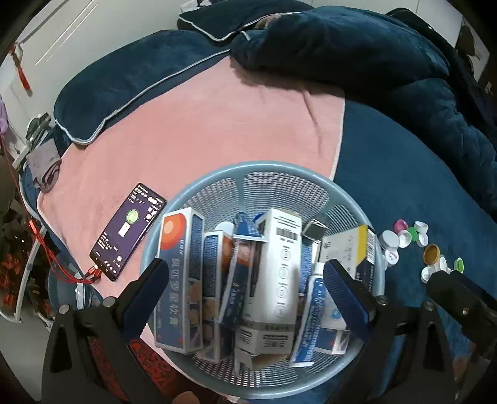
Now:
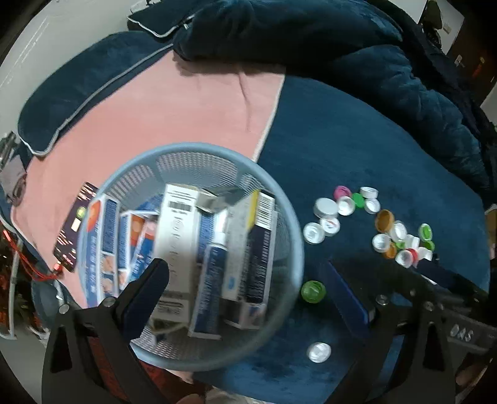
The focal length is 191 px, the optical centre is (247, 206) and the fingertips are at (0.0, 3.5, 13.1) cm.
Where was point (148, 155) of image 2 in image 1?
[237, 169]
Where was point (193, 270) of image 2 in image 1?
[297, 301]
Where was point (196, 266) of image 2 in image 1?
[298, 296]
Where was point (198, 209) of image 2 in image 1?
[303, 238]
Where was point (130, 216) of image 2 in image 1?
[221, 237]
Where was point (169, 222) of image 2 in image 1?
[278, 251]
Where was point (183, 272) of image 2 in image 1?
[291, 304]
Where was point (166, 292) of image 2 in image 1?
[272, 325]
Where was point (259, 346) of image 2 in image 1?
[341, 369]
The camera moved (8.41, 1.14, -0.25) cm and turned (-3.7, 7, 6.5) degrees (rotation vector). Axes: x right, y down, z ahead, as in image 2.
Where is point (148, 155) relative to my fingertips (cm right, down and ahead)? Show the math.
In image 1: (237, 169)
Lens distortion: too large to triangulate
Estimated depth: about 21.5 cm
Right of the camera: about -12.6 cm
Down from the camera: about -6.5 cm
Offset = (right, down, depth) - fingertips = (-12.6, -6.5, 21.5) - (0.0, 3.5, 13.1) = (-12.6, -10.0, 8.4) cm
Between the fingers? no
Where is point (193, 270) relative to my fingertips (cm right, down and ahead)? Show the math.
In image 1: (297, 301)
Lens distortion: too large to triangulate
Estimated depth: about 16.0 cm
Right of the camera: about -4.9 cm
Down from the camera: about 5.8 cm
Offset = (right, down, depth) - fingertips = (-4.9, 5.8, 16.0) - (0.0, 3.5, 13.1) = (-4.9, 2.3, 2.9) cm
Between the fingers? no
